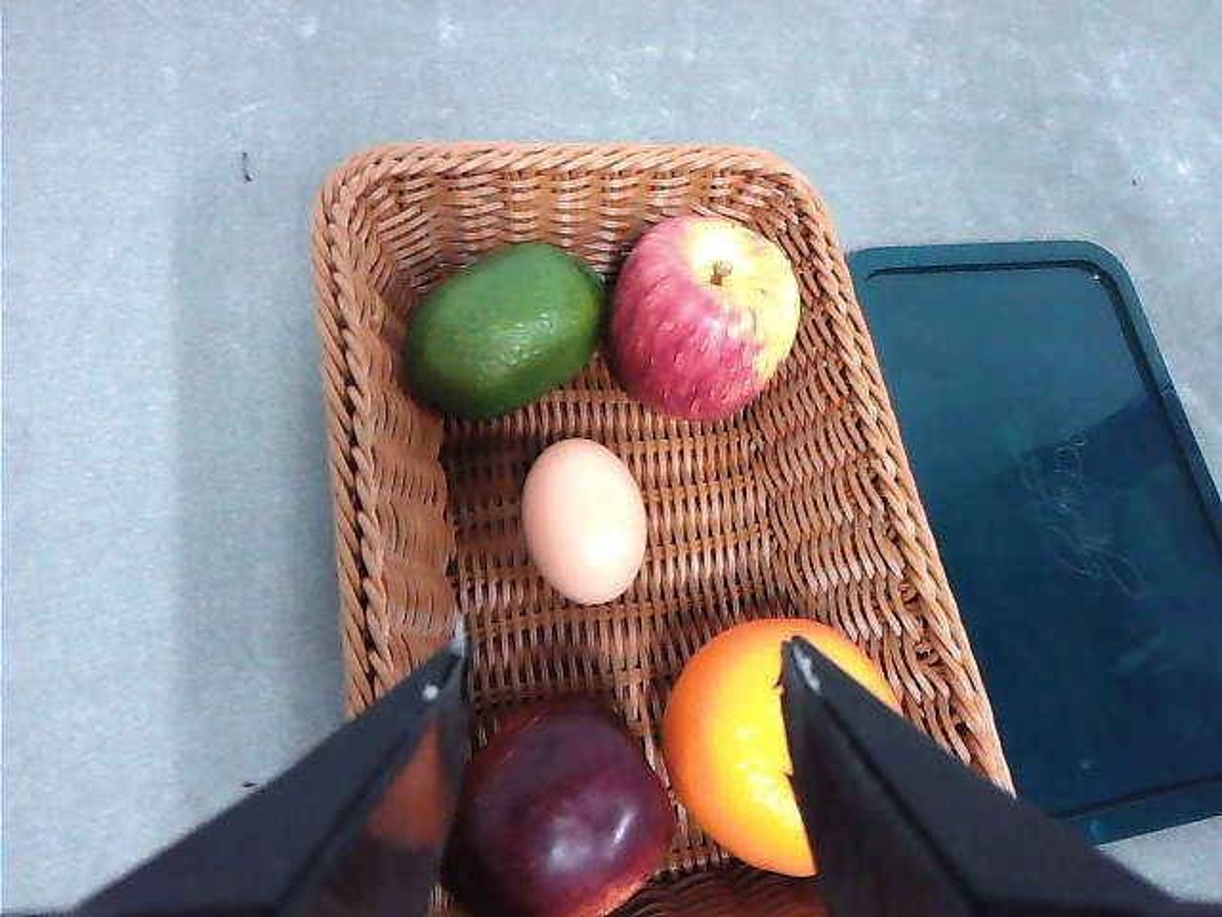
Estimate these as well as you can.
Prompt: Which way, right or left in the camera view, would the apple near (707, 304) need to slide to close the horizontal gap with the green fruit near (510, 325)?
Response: left

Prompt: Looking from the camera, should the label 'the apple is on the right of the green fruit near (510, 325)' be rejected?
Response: no

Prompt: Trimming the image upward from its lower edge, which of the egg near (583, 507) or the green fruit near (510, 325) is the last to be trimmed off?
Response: the green fruit

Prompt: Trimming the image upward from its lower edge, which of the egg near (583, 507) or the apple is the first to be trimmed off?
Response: the egg

